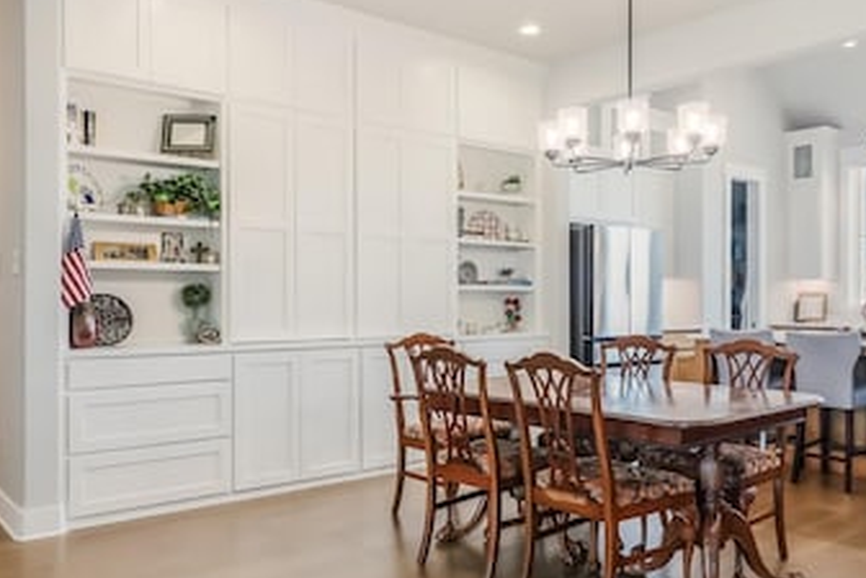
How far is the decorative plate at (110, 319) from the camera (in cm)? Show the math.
Endpoints: (111, 294), (111, 347)
Real size ≈ 28.9 cm
Size in the image = 347 - 294 = 53 px
Focal length ≈ 800 px
Distance from the camera = focal length * real size / size in the image = 800 * 28.9 / 53 = 436.2 cm
